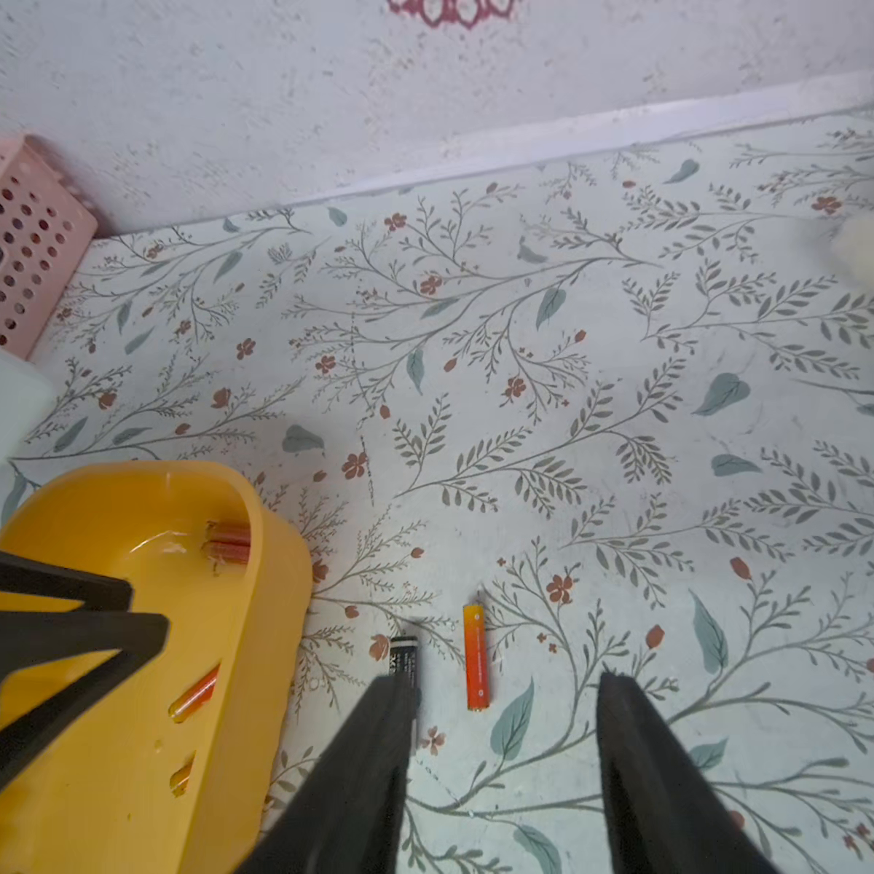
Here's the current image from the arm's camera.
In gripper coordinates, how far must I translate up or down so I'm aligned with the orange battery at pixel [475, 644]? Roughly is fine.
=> 4 in down
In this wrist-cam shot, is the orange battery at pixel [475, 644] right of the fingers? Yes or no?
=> No
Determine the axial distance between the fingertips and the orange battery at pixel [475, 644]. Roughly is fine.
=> 4 in
